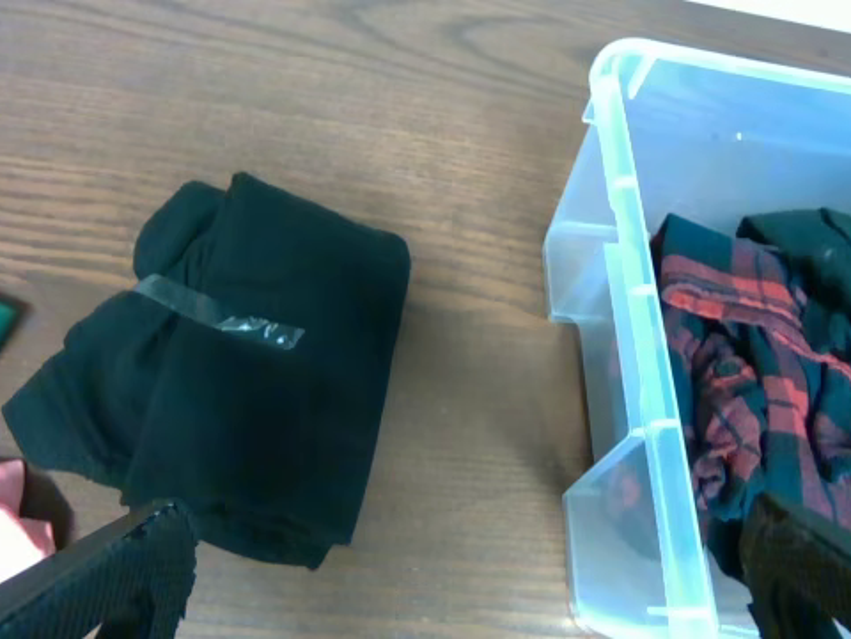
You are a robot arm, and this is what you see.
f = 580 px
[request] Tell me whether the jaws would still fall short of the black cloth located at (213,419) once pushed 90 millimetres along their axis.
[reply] yes
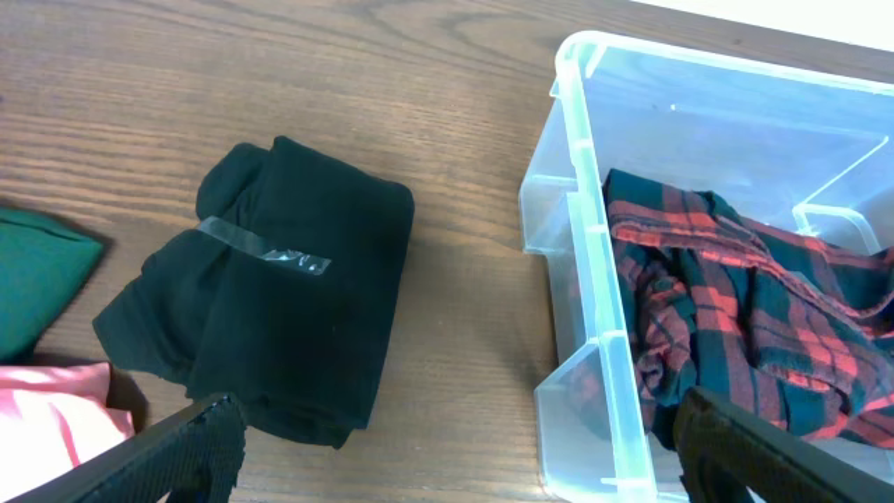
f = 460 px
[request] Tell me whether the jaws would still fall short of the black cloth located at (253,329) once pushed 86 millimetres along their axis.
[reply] yes
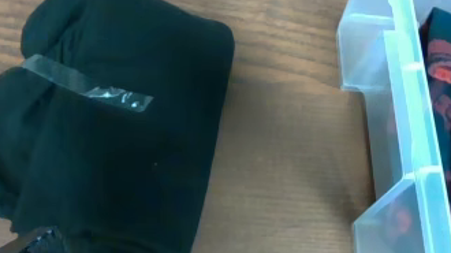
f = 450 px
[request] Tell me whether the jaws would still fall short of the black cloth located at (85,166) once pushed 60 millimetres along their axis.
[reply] yes
